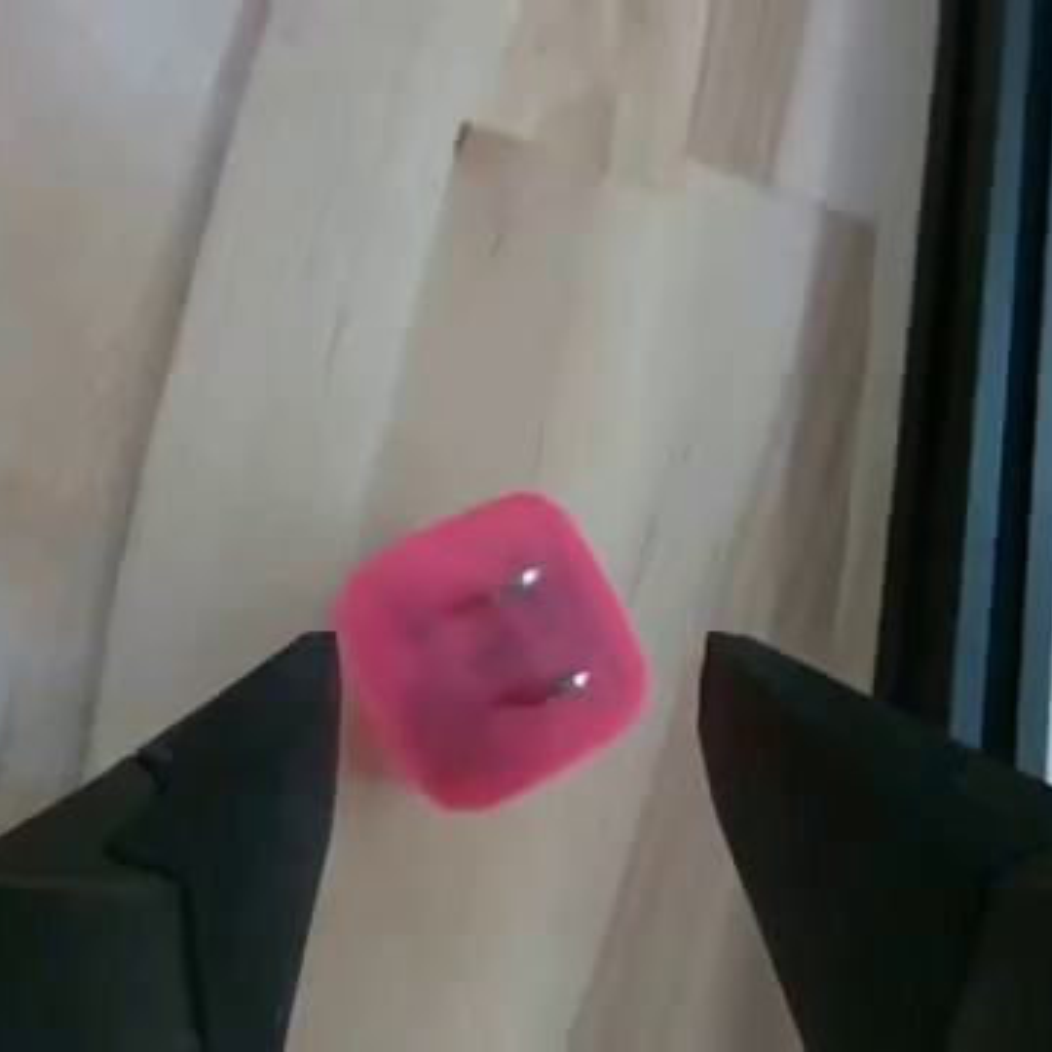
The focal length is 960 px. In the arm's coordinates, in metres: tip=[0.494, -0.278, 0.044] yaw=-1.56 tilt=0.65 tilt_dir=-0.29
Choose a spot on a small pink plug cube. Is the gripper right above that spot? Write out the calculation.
Small pink plug cube: pixel (495, 667)
Spot straight below the gripper: (502, 692)
Error right in the picture ~ -0.001 m
Error up in the picture ~ 0.003 m
Picture right, in the arm's axes = (cos(yaw), sin(yaw)) = (cos(-1.56), sin(-1.56)) = (0.011, -1.000)
Picture up, in the arm's axes = (-sin(yaw), cos(yaw)) = (1.000, 0.011)
Move = error right * picture right + error up * picture up = -0.001 * (0.011, -1.000) + 0.003 * (1.000, 0.011) = (0.003, 0.001) m
Goal = tip + move = (0.494, -0.278) + (0.003, 0.001) = (0.497, -0.277) m
Distance to move = sqrt(0.003**2 + 0.001**2) = 0.003 m
Lined up (within 0.02 m)? 0.003 < 0.02, so yes
